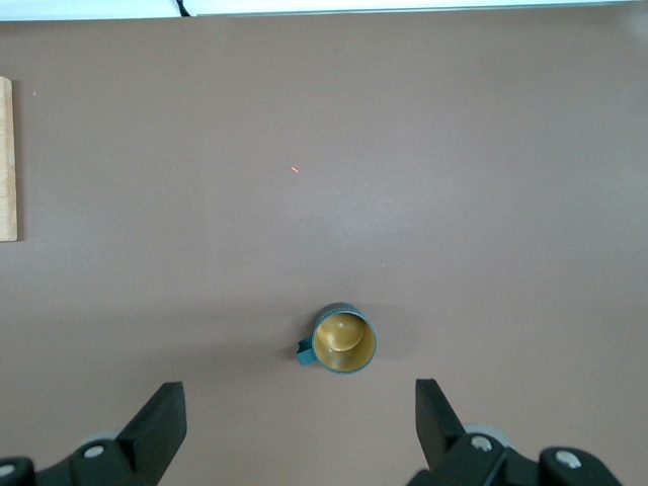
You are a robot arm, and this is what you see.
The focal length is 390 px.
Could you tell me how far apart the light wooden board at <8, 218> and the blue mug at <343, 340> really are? approx. 20.6 inches
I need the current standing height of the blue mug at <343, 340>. approx. 3.2 inches
